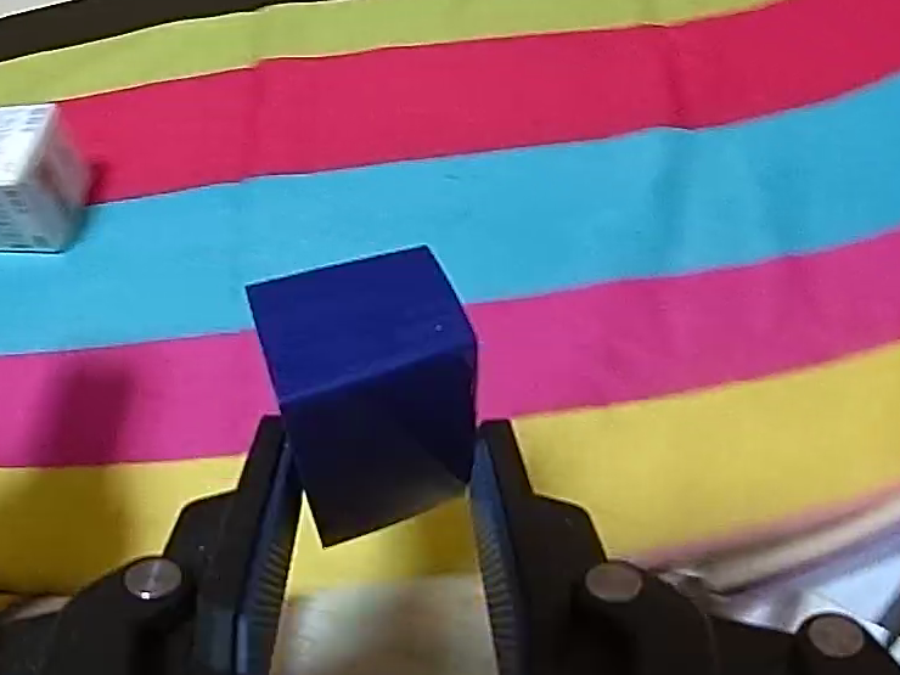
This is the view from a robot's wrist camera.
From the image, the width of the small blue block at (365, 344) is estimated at 3 cm.
